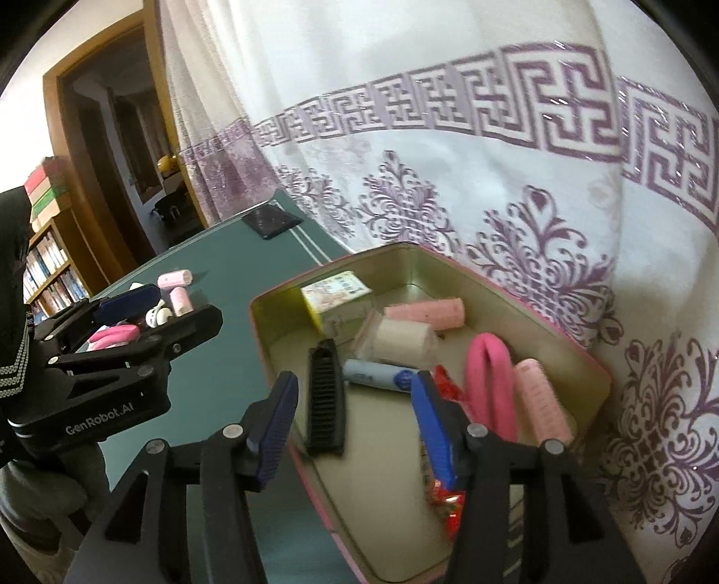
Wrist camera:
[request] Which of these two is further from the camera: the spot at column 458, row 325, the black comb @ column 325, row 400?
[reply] The spot at column 458, row 325.
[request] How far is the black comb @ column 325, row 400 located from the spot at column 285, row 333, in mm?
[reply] ~96 millimetres.
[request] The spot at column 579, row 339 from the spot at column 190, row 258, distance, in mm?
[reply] ~625 millimetres.
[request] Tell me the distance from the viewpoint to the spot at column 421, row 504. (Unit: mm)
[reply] ~139 millimetres.
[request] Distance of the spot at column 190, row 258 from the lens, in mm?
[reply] ~503 millimetres.
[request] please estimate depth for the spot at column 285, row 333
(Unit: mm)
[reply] ~270 millimetres.
